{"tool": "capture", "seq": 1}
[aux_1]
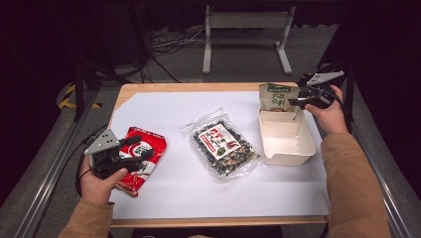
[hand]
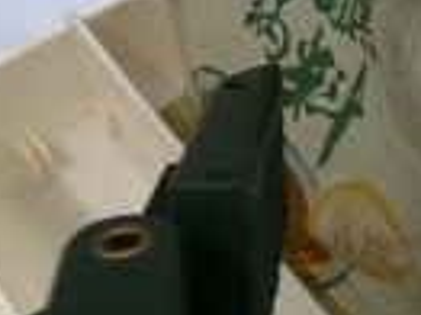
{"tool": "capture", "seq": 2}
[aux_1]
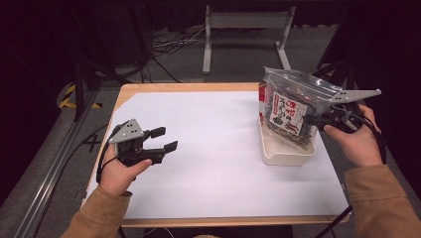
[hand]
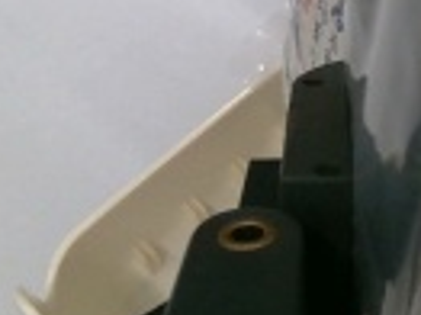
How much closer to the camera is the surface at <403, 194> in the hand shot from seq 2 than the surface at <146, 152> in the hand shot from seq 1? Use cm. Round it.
14
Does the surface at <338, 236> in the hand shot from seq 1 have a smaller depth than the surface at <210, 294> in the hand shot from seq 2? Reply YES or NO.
NO
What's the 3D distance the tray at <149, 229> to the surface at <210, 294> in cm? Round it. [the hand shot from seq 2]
21
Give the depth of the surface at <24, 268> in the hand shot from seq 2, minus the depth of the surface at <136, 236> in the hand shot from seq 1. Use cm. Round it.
23
